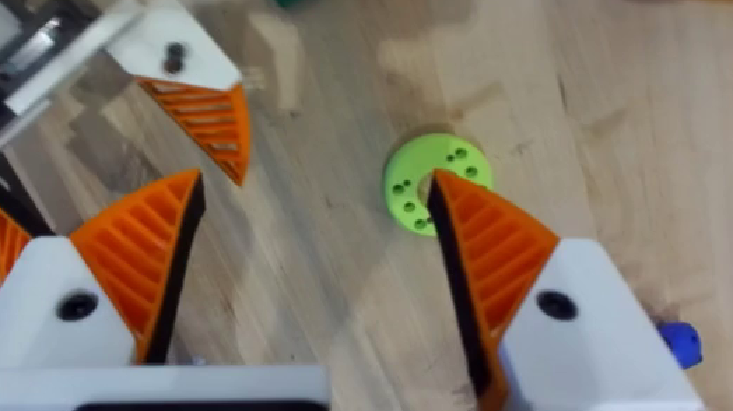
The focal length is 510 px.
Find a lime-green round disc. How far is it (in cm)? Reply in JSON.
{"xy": [432, 151], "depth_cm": 41.1}
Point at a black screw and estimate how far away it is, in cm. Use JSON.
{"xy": [79, 304], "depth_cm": 12.0}
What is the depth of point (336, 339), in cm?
49.6
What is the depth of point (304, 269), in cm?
47.0
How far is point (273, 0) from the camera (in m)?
0.391
